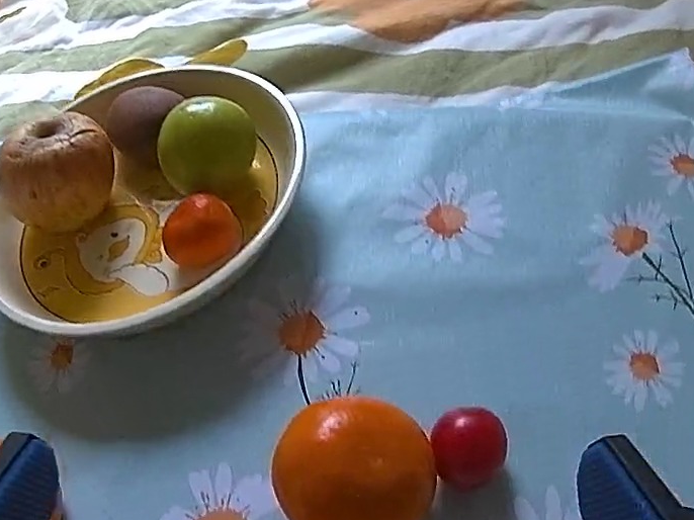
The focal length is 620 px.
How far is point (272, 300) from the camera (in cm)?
30.8
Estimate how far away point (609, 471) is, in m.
0.095
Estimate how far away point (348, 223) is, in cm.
32.9
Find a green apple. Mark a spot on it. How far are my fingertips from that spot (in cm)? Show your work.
Where the fingertips would meet: at (317, 437), depth ≈ 12.9 cm
Green apple: at (206, 139), depth ≈ 31.4 cm
Forward = object depth - fingertip depth = 31.4 - 12.9 = 18.5 cm
Right of the fingertips ≈ -5.6 cm
Down from the fingertips ≈ -10.2 cm
Distance = √(forward² + right² + down²) = √(18.5² + (-5.6)² + (-10.2)²) = 21.9 cm
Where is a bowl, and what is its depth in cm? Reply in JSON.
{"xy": [94, 271], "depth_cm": 33.1}
